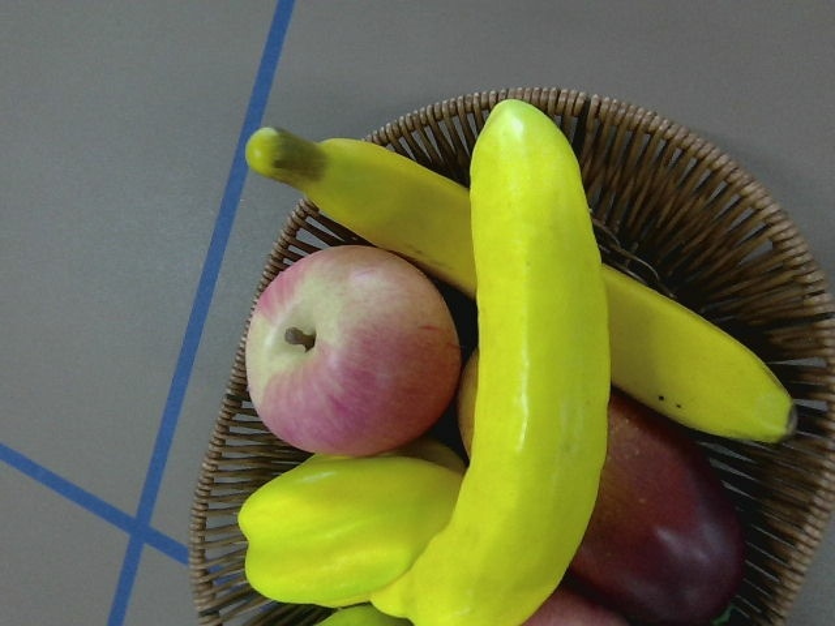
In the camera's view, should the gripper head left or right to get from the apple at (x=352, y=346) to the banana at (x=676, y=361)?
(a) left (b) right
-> (b) right
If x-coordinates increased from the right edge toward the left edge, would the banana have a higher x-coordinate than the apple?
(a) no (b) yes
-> (a) no
